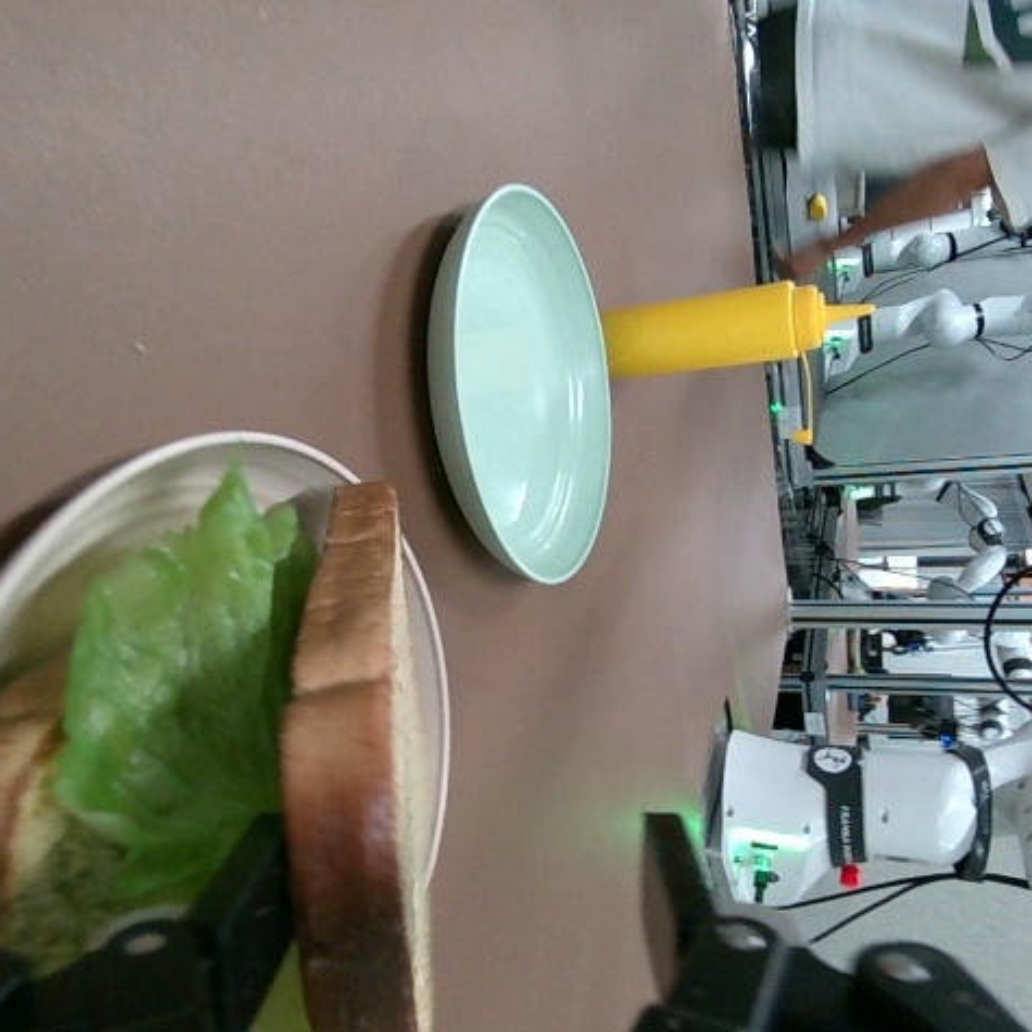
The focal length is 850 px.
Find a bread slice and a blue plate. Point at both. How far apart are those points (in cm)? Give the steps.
Bread slice: at (355, 759), depth ≈ 14.5 cm
Blue plate: at (520, 368), depth ≈ 45.5 cm
Gap across the image ≈ 13.0 cm
Depth gap = 45.5 - 14.5 = 31.0 cm
Total distance = √(gap across the image² + depth gap²) = √(13.0² + 31.0²) = 33.6 cm
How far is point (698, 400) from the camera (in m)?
0.920
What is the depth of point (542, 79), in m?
0.523
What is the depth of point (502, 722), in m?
0.438
